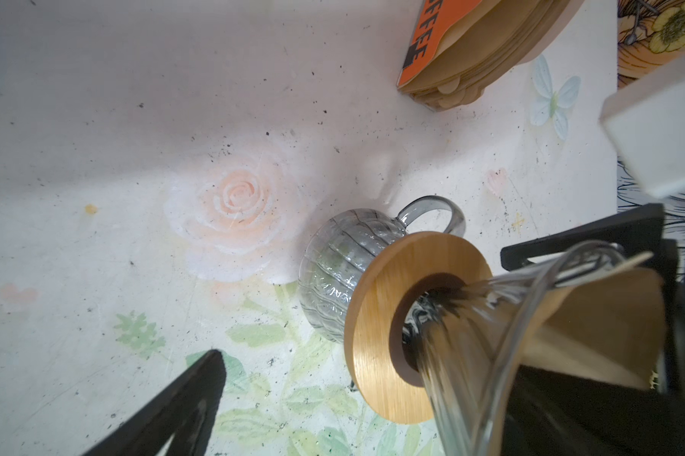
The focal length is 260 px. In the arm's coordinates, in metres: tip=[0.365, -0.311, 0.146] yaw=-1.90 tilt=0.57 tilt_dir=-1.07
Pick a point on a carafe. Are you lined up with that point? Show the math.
Carafe: at (330, 276)
Where the gripper would land: (285, 275)
Gap right in the image ≈ 0.022 m
Gap up in the image ≈ 0.009 m
Image right, in the arm's axes = (cos(yaw), sin(yaw)) = (cos(-1.90), sin(-1.90)) = (-0.323, -0.946)
Image up, in the arm's axes = (-sin(yaw), cos(yaw)) = (0.946, -0.323)
Move = gap right × image right + gap up × image up = 0.022 × (-0.323, -0.946) + 0.009 × (0.946, -0.323) = (0.001, -0.024) m
Goal = tip + move = (0.365, -0.311) + (0.001, -0.024) = (0.366, -0.335) m
Distance to move = √(0.001² + (-0.024)²) = 0.024 m
Lined up (within 0.02 m)? 0.024 ≥ 0.02, so no
